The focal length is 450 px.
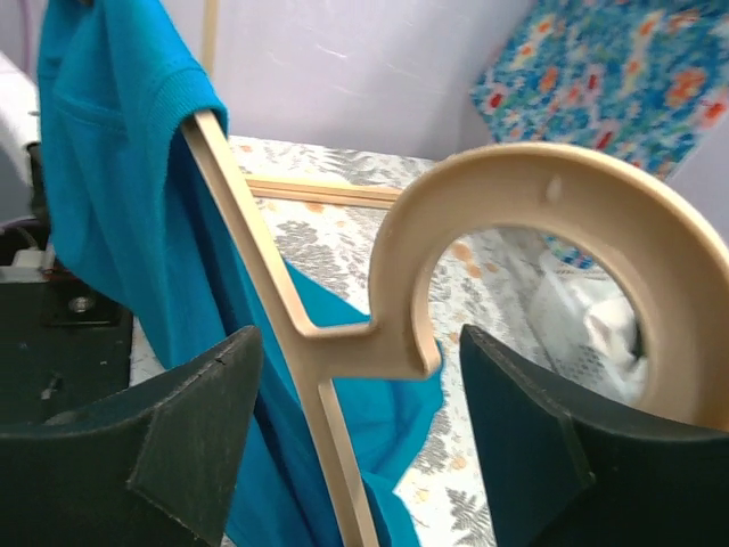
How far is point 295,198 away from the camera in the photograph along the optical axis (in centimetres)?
66.6

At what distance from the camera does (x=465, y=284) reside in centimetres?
66.7

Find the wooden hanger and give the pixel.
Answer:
(398, 274)

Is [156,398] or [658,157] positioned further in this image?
[658,157]

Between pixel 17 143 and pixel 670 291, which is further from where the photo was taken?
pixel 17 143

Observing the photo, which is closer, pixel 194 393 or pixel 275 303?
pixel 194 393

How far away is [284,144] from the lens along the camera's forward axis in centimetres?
75.6

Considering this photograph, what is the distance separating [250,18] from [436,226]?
66.8 cm

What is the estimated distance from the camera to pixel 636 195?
0.287 feet

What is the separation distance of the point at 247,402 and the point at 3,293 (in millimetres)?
458

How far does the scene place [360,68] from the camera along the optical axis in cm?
73.9

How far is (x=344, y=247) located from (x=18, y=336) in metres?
0.383

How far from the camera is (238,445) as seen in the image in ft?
0.382

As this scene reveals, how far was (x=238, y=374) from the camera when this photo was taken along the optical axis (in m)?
0.116

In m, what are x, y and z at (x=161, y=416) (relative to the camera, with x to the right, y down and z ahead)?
(-0.035, 0.023, 0.075)

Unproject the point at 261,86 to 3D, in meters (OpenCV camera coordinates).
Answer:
(-0.167, -0.310, 0.716)

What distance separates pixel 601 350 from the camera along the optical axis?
495 mm

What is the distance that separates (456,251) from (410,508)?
1.307ft
